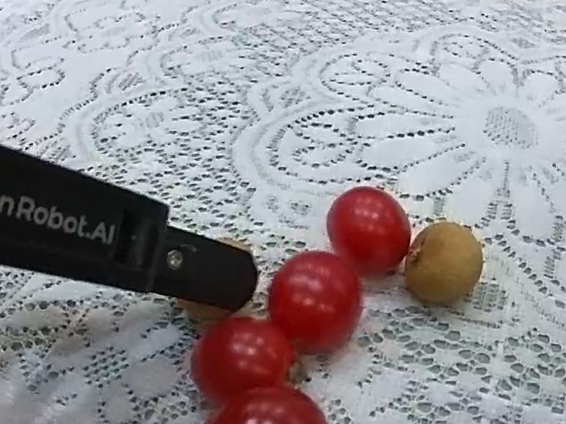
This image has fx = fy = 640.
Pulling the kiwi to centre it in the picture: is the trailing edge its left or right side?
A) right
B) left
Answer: A
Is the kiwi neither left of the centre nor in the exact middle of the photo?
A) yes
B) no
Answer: A
